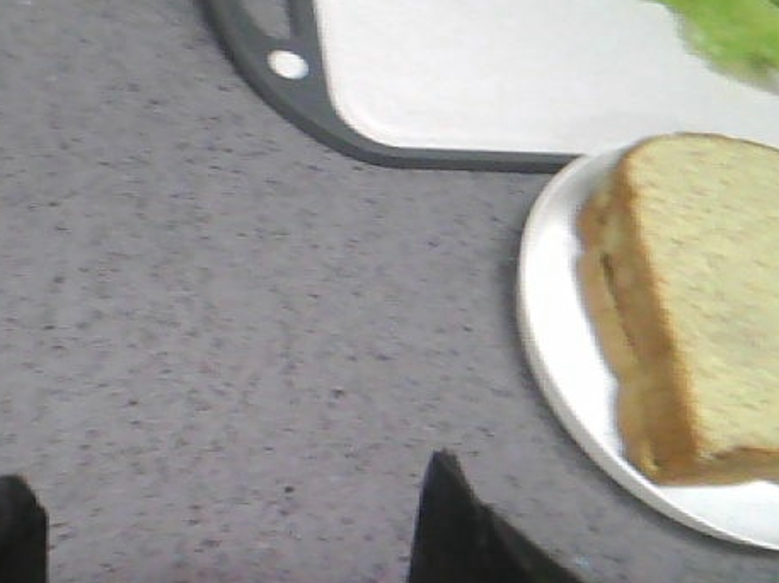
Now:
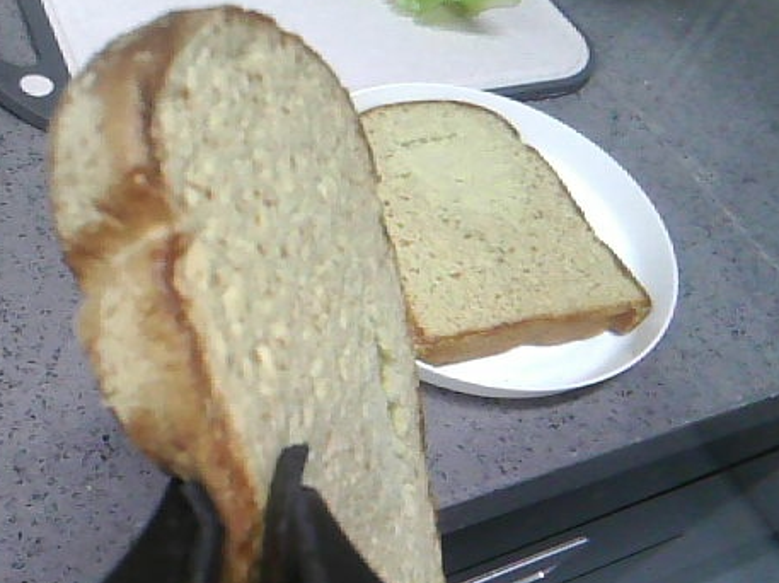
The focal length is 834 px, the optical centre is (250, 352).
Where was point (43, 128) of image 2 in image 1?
[285, 115]
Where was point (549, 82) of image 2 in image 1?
out of view
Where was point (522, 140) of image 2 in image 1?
out of view
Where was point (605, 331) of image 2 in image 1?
out of view
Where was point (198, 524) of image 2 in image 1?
on the gripper
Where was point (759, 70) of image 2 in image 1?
out of view
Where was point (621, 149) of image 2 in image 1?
out of view
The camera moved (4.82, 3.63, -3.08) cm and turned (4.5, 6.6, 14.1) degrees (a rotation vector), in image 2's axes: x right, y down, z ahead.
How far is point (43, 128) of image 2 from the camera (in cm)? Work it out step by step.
In image 1: (285, 115)
Lens distortion: small
Corrected for the turn = (285, 115) rotated by (-4.5, -6.6, -14.1) degrees = (140, 193)
Parallax in x = 140 − 43 = 97 px
Pixels from centre = 140 − 250 = -110 px
Depth = (focal length × move right − pixels from centre × move ahead) / parallax = (834 × 4.82 − (-110) × (-3.08)) / 97 = (4019.88 − 338.8) / 97 = 3681.08 / 97 = 37.9 cm
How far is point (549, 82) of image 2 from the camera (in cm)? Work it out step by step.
In image 1: out of view, so can't triangulate
Depth ≈ 46.4 cm
